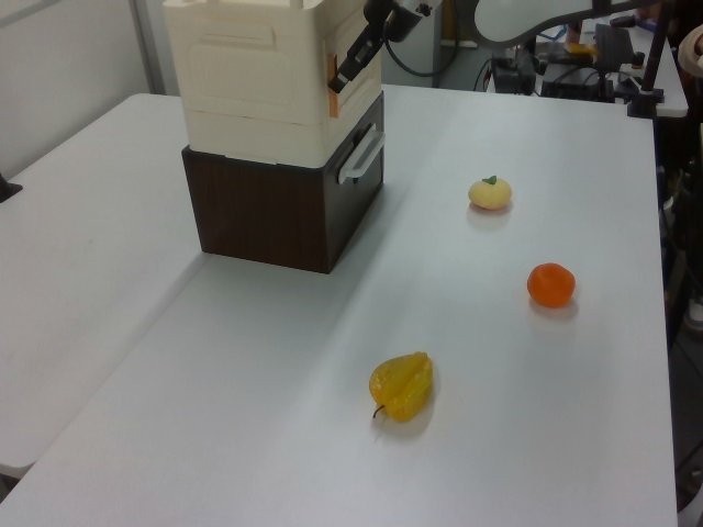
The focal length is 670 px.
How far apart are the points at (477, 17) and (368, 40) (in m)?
0.193
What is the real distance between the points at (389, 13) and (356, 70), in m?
0.092
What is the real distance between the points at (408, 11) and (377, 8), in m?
0.045
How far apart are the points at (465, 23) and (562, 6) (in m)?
0.116
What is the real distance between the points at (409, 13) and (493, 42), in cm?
15.7
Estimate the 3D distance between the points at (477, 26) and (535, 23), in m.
0.068
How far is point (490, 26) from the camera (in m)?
0.803
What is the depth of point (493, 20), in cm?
79.6
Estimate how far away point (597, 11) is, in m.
0.791
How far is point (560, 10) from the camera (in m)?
0.790
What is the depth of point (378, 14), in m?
0.922
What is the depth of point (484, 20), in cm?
80.0
